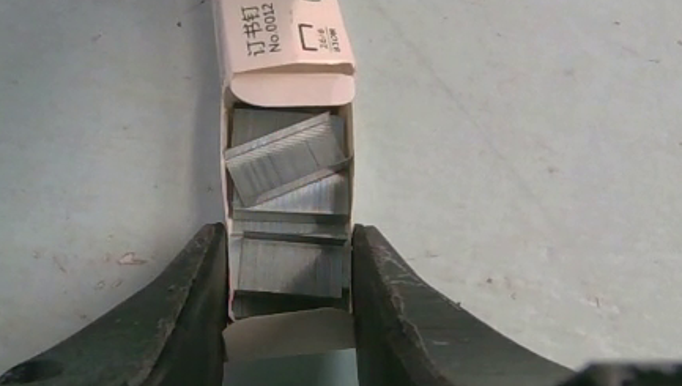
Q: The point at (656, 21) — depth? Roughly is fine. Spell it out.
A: nineteen centimetres
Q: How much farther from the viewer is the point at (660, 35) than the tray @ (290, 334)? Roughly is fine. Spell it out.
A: five centimetres
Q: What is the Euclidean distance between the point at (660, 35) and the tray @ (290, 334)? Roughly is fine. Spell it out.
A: thirteen centimetres
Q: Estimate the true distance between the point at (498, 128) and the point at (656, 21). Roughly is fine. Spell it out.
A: six centimetres
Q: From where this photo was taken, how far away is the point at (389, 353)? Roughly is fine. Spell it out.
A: eight centimetres
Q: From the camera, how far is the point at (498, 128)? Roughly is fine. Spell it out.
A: seventeen centimetres
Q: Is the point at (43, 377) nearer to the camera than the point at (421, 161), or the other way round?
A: the point at (43, 377)
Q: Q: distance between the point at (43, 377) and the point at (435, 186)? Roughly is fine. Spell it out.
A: eleven centimetres
